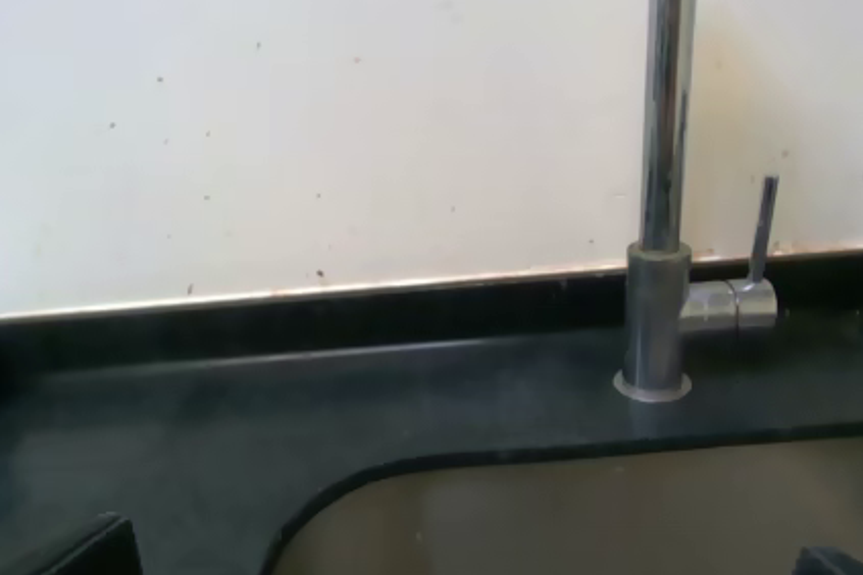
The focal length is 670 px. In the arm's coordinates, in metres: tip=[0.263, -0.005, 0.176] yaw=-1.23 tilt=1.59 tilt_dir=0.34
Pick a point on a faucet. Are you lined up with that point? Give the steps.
Faucet: pixel (660, 184)
Spot straight below the gripper: below the image
Gap right in the image ≈ 0.103 m
Gap up in the image ≈ 0.299 m
Image right, in the arm's axes = (cos(yaw), sin(yaw)) = (cos(-1.23), sin(-1.23)) = (0.334, -0.942)
Image up, in the arm's axes = (-sin(yaw), cos(yaw)) = (0.942, 0.334)
Move = gap right · image right + gap up · image up = 0.103 · (0.334, -0.942) + 0.299 · (0.942, 0.334) = (0.316, 0.003) m
New position = tip + move = (0.263, -0.005) + (0.316, 0.003) = (0.579, -0.002) m
Distance to move = √(0.316² + 0.003²) = 0.316 m
Lined up (within 0.02 m)? 0.316 ≥ 0.02, so no
